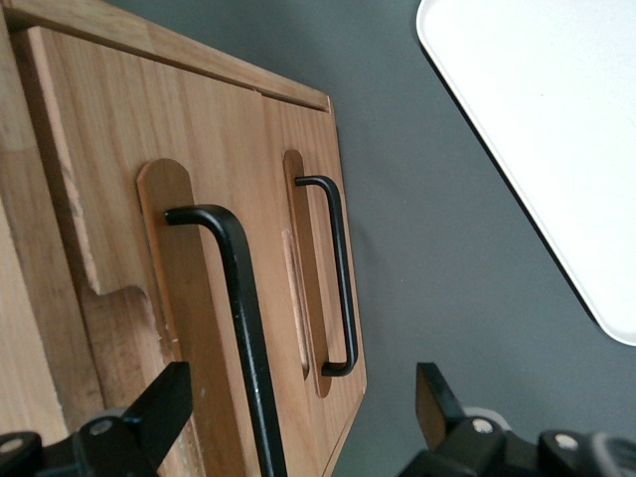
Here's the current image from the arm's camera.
Taking depth into account, the spot at pixel 519,315 and the spot at pixel 166,439 are 0.369 meters apart.
The spot at pixel 354,39 lies at a distance from the spot at pixel 544,107 of about 0.193 meters.
The spot at pixel 544,107 sits 0.341 meters from the camera.
The vector from the spot at pixel 350,436 to the spot at pixel 14,158 has a length of 0.496 meters.
From the lens, the spot at pixel 14,158 is about 0.117 meters away.
